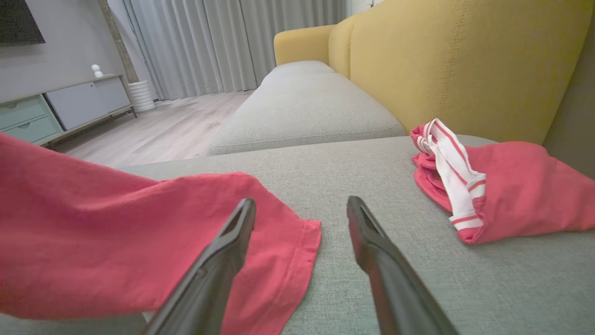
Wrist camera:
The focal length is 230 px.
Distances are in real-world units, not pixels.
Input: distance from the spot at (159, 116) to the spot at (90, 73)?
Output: Close to 33.5 in.
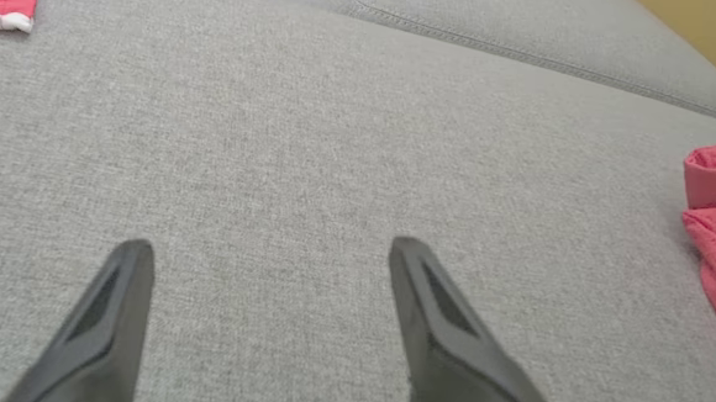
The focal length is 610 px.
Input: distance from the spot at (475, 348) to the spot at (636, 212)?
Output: Close to 9.9 in.
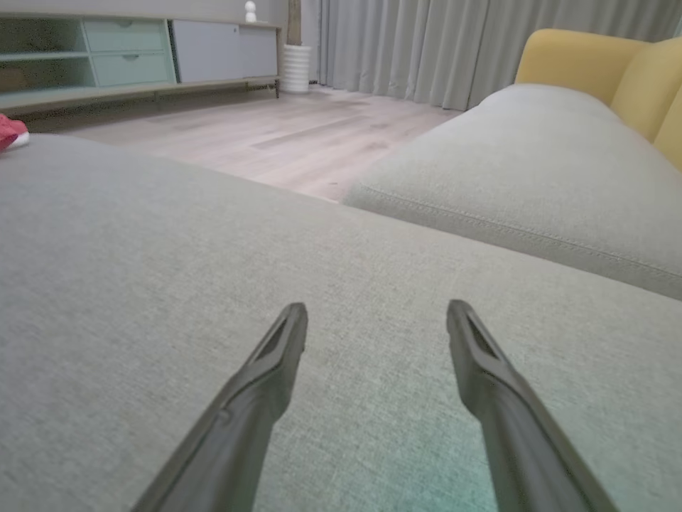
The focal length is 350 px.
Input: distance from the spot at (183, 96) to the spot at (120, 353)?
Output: Close to 122.5 in.
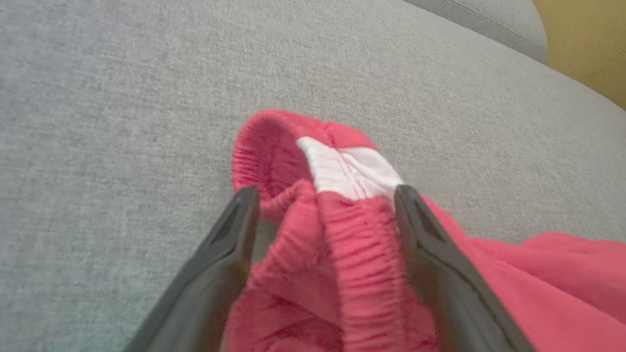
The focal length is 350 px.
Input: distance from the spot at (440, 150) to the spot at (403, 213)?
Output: Close to 4.6 in.
